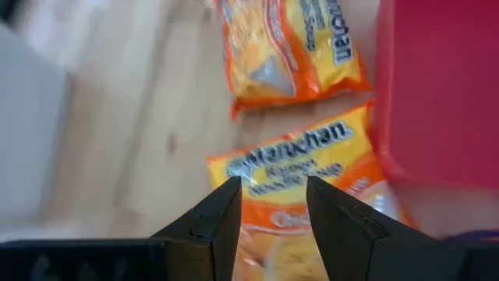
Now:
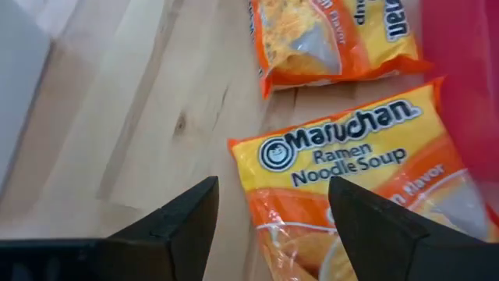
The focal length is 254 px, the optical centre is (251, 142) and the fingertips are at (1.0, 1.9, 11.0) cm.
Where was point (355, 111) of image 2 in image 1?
[304, 131]
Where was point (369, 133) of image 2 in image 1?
[313, 151]
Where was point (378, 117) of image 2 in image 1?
[320, 137]
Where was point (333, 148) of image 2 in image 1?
[283, 164]
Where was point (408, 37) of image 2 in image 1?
[351, 60]
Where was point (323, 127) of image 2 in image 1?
[276, 146]
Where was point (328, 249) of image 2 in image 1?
[275, 247]
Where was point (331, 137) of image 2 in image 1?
[283, 155]
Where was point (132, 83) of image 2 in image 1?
[132, 109]
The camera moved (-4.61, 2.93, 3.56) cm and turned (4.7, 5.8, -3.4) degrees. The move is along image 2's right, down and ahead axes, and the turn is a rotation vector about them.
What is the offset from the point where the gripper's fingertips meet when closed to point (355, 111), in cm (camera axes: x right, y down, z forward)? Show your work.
In image 1: (304, 131)
Lens distortion: small
Without the rotation = (304, 131) rotated by (-4.7, -5.8, 3.4) degrees = (278, 154)
Disparity in x = 278 - 355 = -77 px
Pixels from centre = 278 - 251 = 27 px
Depth = (focal length * move right - pixels from centre * move ahead) / disparity = (254 * (-4.61) - 27 * 3.56) / (-77) = (-1170.94 - 96.12) / (-77) = -1267.06 / (-77) = 16.5 cm
Right of the camera = (x - centre x) * depth / focal length = (355 - 251) * 16.5 / 254 = 6.8 cm
Down from the camera = (y - centre y) * depth / focal length = (111 - 142) * 16.5 / 254 = -2.0 cm
From the fingertips = (right, down, depth) - fingertips = (6.8, -2.0, 16.5) - (1.0, 1.9, 11.0) = (5.8, -3.9, 5.5) cm
Between the fingers? no
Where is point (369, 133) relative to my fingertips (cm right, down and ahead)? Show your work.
In image 1: (313, 151)
Lens distortion: small
Without the rotation = (313, 151) rotated by (-4.7, -5.8, 3.4) degrees = (285, 174)
Disparity in x = 285 - 369 = -84 px
Pixels from centre = 285 - 251 = 34 px
Depth = (focal length * move right - pixels from centre * move ahead) / disparity = (254 * (-4.61) - 34 * 3.56) / (-84) = (-1170.94 - 121.04) / (-84) = -1291.98 / (-84) = 15.4 cm
Right of the camera = (x - centre x) * depth / focal length = (369 - 251) * 15.4 / 254 = 7.2 cm
Down from the camera = (y - centre y) * depth / focal length = (133 - 142) * 15.4 / 254 = -0.5 cm
From the fingertips = (right, down, depth) - fingertips = (7.2, -0.5, 15.4) - (1.0, 1.9, 11.0) = (6.2, -2.4, 4.4) cm
Between the fingers? no
